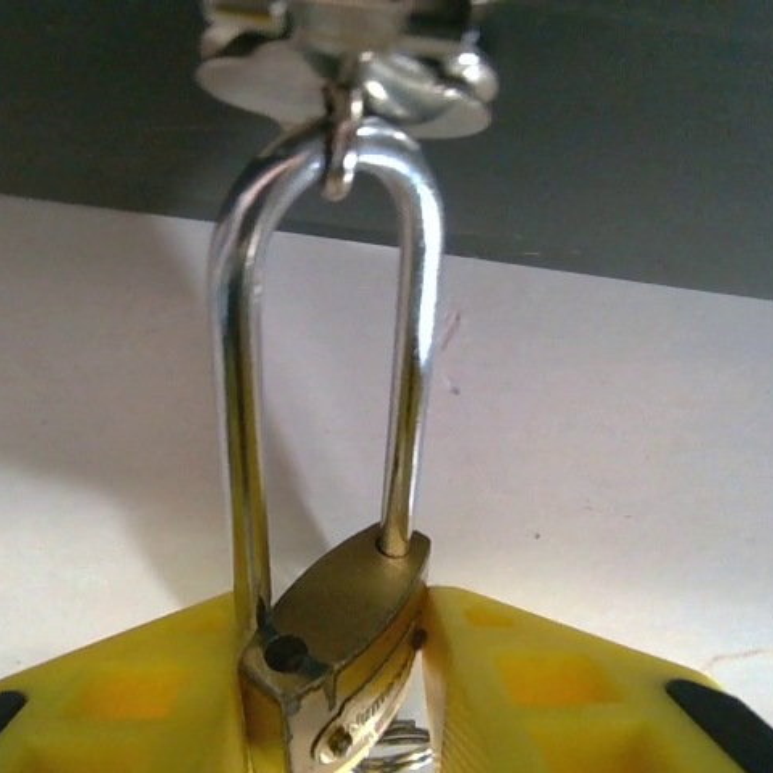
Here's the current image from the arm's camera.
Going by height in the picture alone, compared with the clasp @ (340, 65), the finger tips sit lower.
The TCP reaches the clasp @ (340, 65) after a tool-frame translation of 1 mm left, 73 mm up and 17 mm back.
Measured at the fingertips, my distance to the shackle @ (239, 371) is 48 mm.
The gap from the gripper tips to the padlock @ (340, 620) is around 15 mm.
